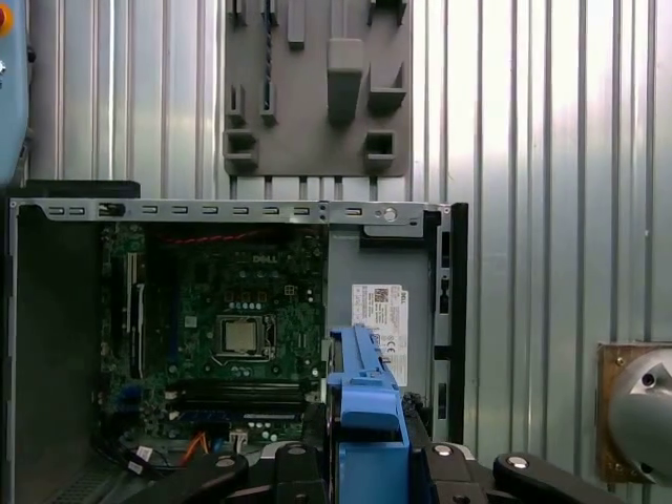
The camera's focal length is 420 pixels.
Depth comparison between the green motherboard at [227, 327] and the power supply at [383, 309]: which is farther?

green motherboard

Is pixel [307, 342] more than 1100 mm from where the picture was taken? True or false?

false

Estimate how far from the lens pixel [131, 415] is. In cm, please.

44.8

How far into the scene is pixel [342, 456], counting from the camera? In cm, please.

12.2

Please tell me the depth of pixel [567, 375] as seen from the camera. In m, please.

0.471

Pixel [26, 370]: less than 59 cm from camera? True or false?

true

